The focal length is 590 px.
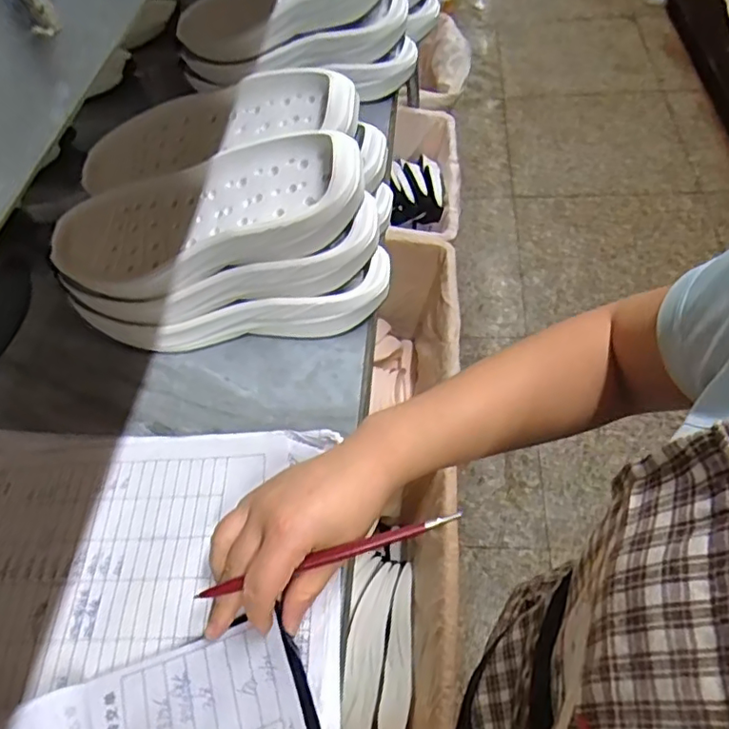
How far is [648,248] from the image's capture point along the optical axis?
1876 millimetres

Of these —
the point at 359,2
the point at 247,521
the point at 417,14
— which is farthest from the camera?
the point at 417,14

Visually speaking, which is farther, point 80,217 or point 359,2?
point 359,2

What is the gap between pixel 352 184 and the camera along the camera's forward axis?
16.65 inches

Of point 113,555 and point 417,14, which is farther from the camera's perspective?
point 417,14

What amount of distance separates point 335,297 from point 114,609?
0.28 metres

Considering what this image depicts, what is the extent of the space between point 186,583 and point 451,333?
2.611ft

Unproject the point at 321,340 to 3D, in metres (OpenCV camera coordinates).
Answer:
(-0.039, -0.022, 0.527)

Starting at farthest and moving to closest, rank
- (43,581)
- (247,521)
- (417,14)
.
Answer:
(417,14) > (43,581) > (247,521)

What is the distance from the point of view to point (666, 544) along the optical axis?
8.78 inches

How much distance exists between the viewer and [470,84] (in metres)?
2.66

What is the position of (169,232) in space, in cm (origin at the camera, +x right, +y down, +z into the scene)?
(-16.6, -11.2, 49.9)

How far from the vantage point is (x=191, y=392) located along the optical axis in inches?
19.93

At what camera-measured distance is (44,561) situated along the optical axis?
412 millimetres

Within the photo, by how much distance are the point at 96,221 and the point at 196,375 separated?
167 millimetres

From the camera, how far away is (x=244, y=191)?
48.1 centimetres

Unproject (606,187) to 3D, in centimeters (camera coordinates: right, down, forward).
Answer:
(85.1, -62.0, 206.2)

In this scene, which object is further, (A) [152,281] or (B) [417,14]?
(B) [417,14]

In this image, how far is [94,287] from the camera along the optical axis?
514 mm

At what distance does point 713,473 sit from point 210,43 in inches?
30.64

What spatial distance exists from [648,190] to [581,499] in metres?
1.21

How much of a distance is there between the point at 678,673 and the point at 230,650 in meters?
0.26

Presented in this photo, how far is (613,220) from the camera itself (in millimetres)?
1951
